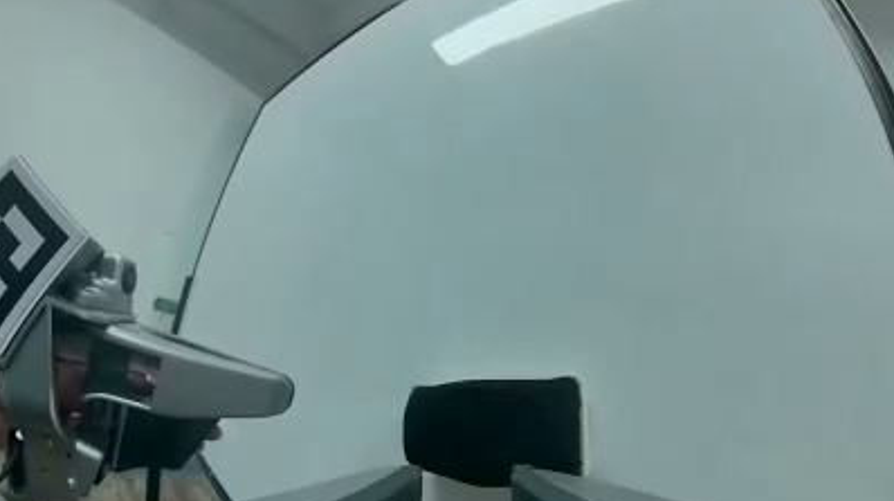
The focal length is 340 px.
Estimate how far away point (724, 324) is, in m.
0.14
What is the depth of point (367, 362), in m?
0.28
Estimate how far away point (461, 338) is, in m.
0.23
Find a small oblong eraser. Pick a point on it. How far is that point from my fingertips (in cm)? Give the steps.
Where the fingertips would meet: at (443, 455), depth ≈ 10.7 cm
Small oblong eraser: at (493, 425), depth ≈ 16.2 cm
Ahead = object depth - fingertip depth = 16.2 - 10.7 = 5.5 cm
Right of the fingertips ≈ 2.1 cm
Down from the fingertips ≈ 1.2 cm
Straight-line distance = √(ahead² + right² + down²) = √(5.5² + 2.1² + 1.2²) = 6.0 cm
